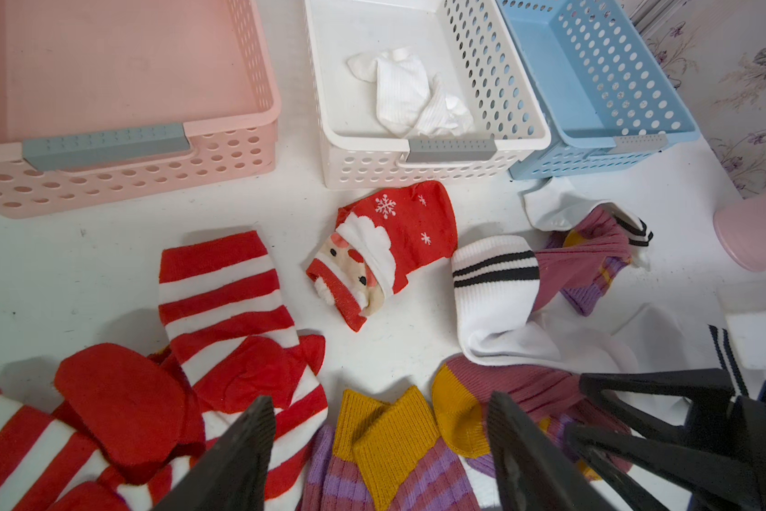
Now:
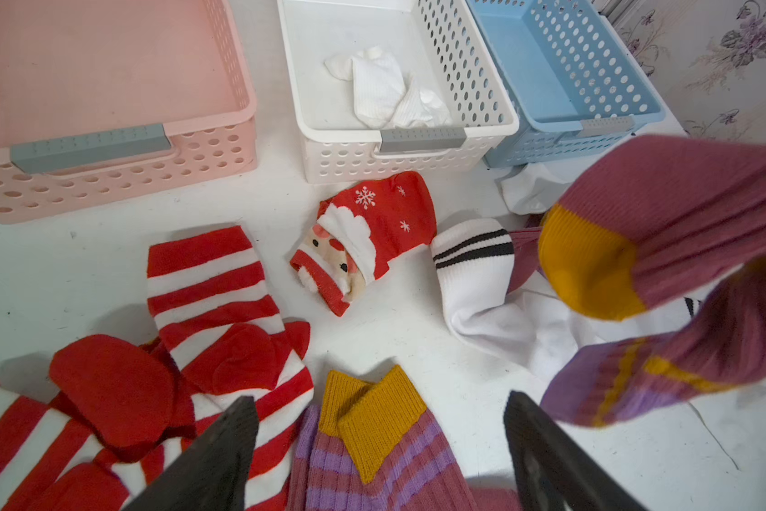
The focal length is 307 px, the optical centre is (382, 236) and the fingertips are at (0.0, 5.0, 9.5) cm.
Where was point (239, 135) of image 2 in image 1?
[260, 136]
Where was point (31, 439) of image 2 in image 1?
[33, 452]
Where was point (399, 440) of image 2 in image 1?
[414, 467]
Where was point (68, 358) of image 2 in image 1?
[75, 367]
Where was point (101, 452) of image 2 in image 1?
[107, 471]
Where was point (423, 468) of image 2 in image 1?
[439, 496]
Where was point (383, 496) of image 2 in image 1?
out of view
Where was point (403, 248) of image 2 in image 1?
[423, 261]
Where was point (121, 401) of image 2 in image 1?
[129, 416]
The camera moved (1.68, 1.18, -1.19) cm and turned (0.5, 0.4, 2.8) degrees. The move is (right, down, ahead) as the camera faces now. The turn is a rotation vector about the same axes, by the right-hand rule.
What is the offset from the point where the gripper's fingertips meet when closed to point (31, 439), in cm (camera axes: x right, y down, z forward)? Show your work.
Same point in image 1: (33, 452)
Lens distortion: small
With the camera's turn undone = (33, 452) rotated by (-0.5, -0.4, -2.8) degrees = (37, 475)
Disparity in y = 475 − 439 = 36 px
Pixels from centre = 475 − 236 = 239 px
Depth = (focal length × move down − pixels from centre × move ahead) ÷ disparity = (307 × 1.18 − 239 × (-1.19)) ÷ 36 = (362.26 − (-284.41)) ÷ 36 = 646.67 ÷ 36 = 18.0 cm
Right of the camera ≈ -20.7 cm
Down from the camera ≈ 11.3 cm
Offset = (right, down, depth) − fingertips = (-20.7, 11.3, 18.0) − (0.0, 5.0, 9.5) = (-20.7, 6.3, 8.5) cm
Between the fingers? no
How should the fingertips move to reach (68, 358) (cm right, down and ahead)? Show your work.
Same point in image 1: (75, 367)
Lens distortion: small
With the camera's turn undone = (75, 367) rotated by (-0.5, -0.4, -2.8) degrees = (76, 386)
Disparity in y = 386 − 358 = 28 px
Pixels from centre = 386 − 236 = 150 px
Depth = (focal length × move down − pixels from centre × move ahead) ÷ disparity = (307 × 1.18 − 150 × (-1.19)) ÷ 28 = (362.26 − (-178.5)) ÷ 28 = 540.76 ÷ 28 = 19.3 cm
Right of the camera ≈ -19.8 cm
Down from the camera ≈ 7.2 cm
Offset = (right, down, depth) − fingertips = (-19.8, 7.2, 19.3) − (0.0, 5.0, 9.5) = (-19.8, 2.2, 9.8) cm
Between the fingers? no
